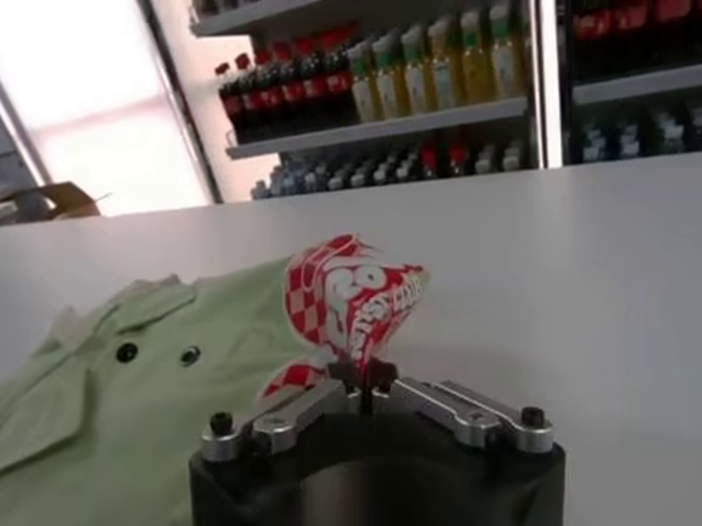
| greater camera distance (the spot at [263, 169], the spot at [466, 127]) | The spot at [263, 169] |
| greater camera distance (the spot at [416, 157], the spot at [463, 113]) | The spot at [416, 157] |
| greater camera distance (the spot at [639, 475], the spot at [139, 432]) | The spot at [139, 432] |
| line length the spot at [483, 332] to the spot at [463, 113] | 97.4 cm |
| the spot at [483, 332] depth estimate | 29.7 cm |
